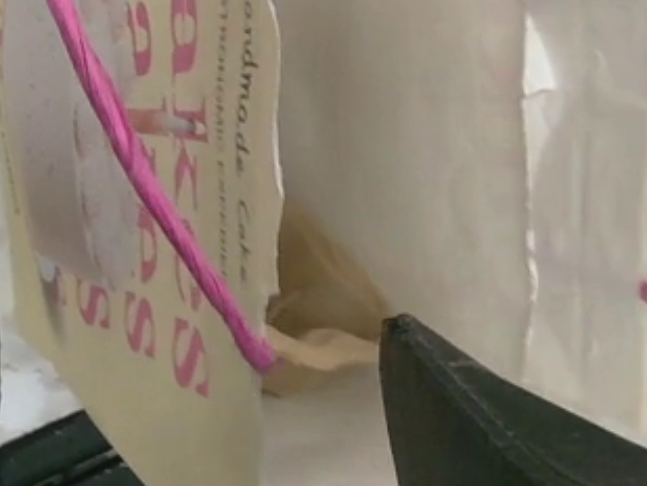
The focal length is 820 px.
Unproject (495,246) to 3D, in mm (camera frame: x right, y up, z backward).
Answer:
(50, -1, -252)

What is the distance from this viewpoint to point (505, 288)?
0.822 ft

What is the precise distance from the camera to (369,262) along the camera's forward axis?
0.301m

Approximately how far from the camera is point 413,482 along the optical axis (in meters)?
0.129

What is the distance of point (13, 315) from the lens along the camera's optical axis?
0.372 m

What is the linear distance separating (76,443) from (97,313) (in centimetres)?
17.9

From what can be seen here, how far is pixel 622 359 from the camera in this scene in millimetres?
222

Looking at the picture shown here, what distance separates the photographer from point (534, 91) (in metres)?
0.231

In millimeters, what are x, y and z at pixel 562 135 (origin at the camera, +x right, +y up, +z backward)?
(63, 29, -227)

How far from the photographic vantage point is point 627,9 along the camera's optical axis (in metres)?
0.204

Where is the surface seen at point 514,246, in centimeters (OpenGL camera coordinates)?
(5.4, -0.1, -24.6)

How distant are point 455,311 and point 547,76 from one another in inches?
3.16

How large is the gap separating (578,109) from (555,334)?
6.3 cm

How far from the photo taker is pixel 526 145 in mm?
236

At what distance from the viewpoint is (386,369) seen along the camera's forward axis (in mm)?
150
